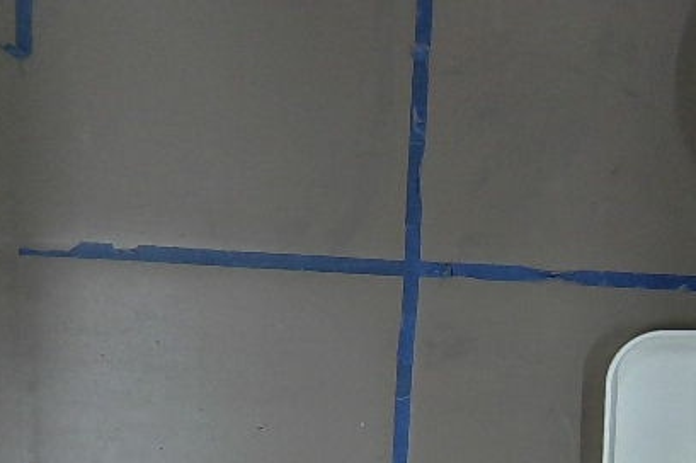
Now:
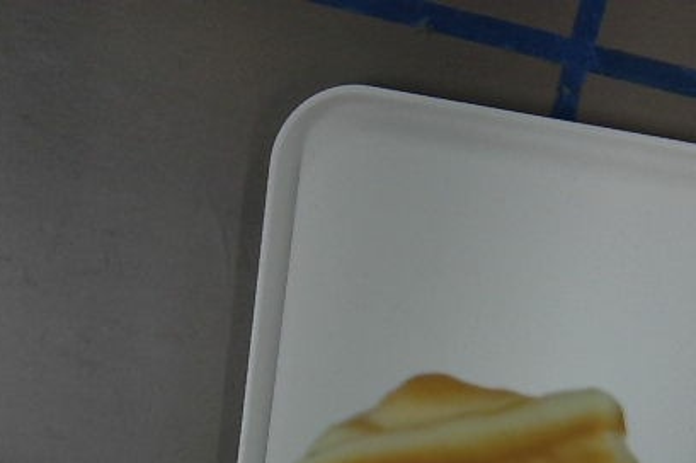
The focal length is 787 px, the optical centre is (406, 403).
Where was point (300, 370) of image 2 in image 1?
out of view
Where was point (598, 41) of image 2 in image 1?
out of view
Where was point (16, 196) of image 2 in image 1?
[436, 429]
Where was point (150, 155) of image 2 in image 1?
[520, 391]
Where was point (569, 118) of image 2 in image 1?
out of view
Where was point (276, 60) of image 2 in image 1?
[594, 323]
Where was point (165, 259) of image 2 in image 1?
[533, 452]
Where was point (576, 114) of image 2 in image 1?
out of view
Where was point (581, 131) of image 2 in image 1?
out of view
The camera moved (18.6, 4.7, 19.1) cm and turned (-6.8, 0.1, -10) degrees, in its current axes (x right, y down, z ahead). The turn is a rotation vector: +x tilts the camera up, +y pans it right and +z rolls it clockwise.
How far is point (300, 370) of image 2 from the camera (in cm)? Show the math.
Same point in image 1: out of view, so can't triangulate
Estimated depth ≈ 34.8 cm
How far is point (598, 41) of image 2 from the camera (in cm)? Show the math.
Same point in image 1: out of view, so can't triangulate
Estimated depth ≈ 30.7 cm
